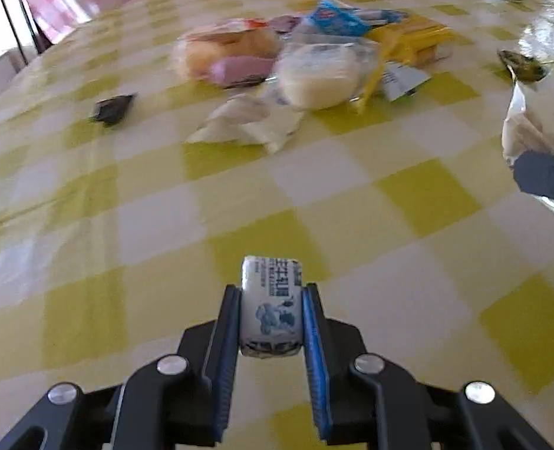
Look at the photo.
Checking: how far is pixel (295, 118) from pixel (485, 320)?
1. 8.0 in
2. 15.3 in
1
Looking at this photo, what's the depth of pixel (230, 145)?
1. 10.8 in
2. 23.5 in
1
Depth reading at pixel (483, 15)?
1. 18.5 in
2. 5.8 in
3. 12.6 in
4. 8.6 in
1
